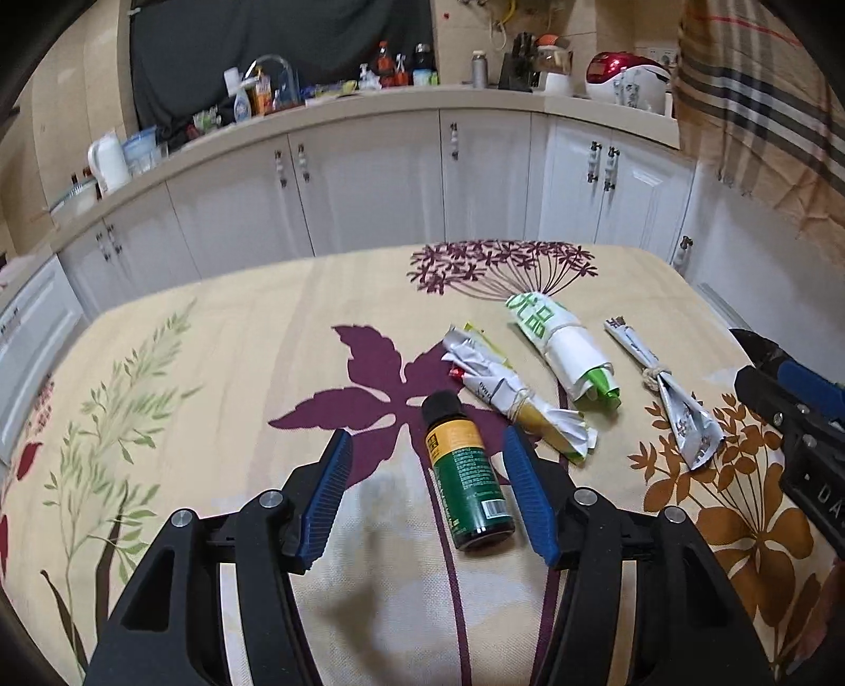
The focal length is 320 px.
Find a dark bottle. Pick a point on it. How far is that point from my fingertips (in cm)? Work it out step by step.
Where the fingertips would meet: at (426, 438), depth: about 13.1 cm
Dark bottle: at (468, 484), depth: about 11.2 cm
Ahead = object depth - fingertip depth = 11.2 - 13.1 = -1.9 cm
Right of the fingertips: about 1.5 cm
Down from the fingertips: about 1.3 cm
Distance = sqrt(ahead^2 + right^2 + down^2) = sqrt((-1.9)^2 + 1.5^2 + 1.3^2) = 2.7 cm
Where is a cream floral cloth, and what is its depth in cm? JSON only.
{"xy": [191, 396], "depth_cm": 17.6}
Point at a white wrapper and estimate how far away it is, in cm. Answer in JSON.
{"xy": [488, 374], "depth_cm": 15.7}
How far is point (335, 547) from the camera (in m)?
0.114
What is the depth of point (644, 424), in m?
0.143
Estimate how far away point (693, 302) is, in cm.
21.2
